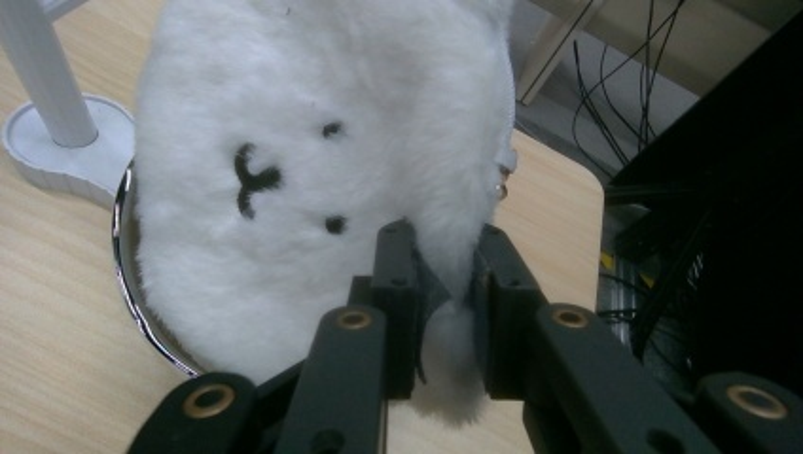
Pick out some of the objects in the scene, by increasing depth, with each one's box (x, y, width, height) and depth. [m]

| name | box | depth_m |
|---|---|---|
| white plastic stand | [0, 0, 134, 208] | 0.214 |
| black cable | [597, 308, 41, 10] | 1.121 |

